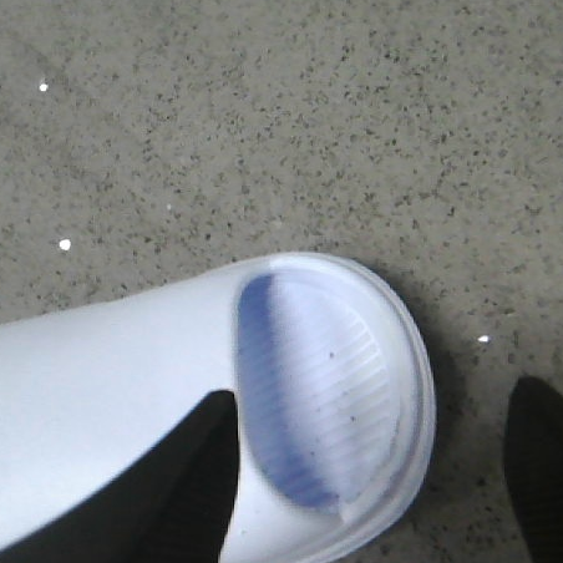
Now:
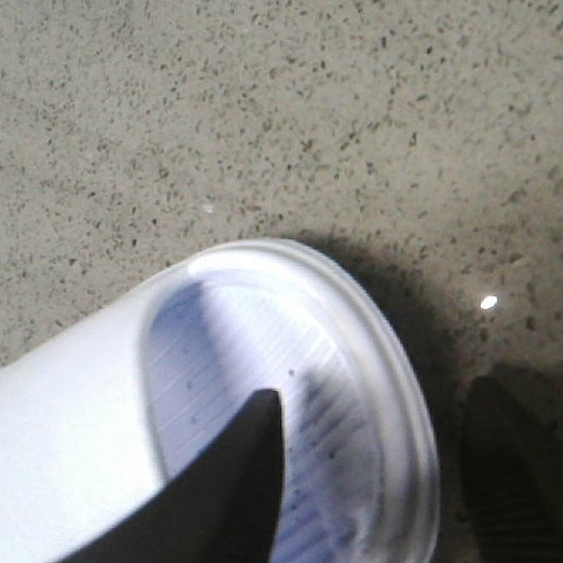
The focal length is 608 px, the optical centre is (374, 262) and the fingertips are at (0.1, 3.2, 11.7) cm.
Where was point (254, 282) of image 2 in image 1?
[319, 283]
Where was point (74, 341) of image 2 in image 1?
[177, 293]
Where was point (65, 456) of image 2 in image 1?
[167, 369]
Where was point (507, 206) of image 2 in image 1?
[510, 274]
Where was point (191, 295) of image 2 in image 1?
[261, 284]
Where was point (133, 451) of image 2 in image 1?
[221, 376]
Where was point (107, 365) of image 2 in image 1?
[206, 314]
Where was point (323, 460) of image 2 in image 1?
[345, 421]
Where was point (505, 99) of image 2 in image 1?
[523, 200]
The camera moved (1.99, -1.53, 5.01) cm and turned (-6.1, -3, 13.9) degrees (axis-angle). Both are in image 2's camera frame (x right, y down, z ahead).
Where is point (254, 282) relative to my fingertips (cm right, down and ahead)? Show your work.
Same point in image 1: (319, 283)
Lens distortion: small
Without the rotation = (319, 283) rotated by (6.1, 3, -13.9) degrees = (349, 228)
Disparity in x = 349 − 254 = 95 px
Pixels from centre = 349 − 374 = -25 px
Depth = (focal length × move right − pixels from centre × move ahead) ÷ disparity = (608 × 1.99 − (-25) × 5.01) ÷ 95 = (1209.92 − (-125.25)) ÷ 95 = 1335.17 ÷ 95 = 14.1 cm
Right of the camera = (x − centre x) × depth ÷ focal length = (254 − 374) × 14.1 ÷ 608 = -2.8 cm
Down from the camera = (y − centre y) × depth ÷ focal length = (282 − 262) × 14.1 ÷ 608 = 0.5 cm
Offset = (right, down, depth) − fingertips = (-2.8, 0.5, 14.1) − (0.1, 3.2, 11.7) = (-2.9, -2.7, 2.4) cm
Between the fingers? no
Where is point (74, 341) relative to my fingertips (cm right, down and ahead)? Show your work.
Same point in image 1: (177, 293)
Lens distortion: small
Without the rotation = (177, 293) rotated by (6.1, 3, -13.9) degrees = (217, 271)
Disparity in x = 217 − 74 = 143 px
Pixels from centre = 217 − 374 = -157 px
Depth = (focal length × move right − pixels from centre × move ahead) ÷ disparity = (608 × 1.99 − (-157) × 5.01) ÷ 143 = (1209.92 − (-786.57)) ÷ 143 = 1996.49 ÷ 143 = 14.0 cm
Right of the camera = (x − centre x) × depth ÷ focal length = (74 − 374) × 14.0 ÷ 608 = -6.9 cm
Down from the camera = (y − centre y) × depth ÷ focal length = (341 − 262) × 14.0 ÷ 608 = 1.8 cm
Offset = (right, down, depth) − fingertips = (-6.9, 1.8, 14.0) − (0.1, 3.2, 11.7) = (-7.0, -1.4, 2.3) cm
Between the fingers? no
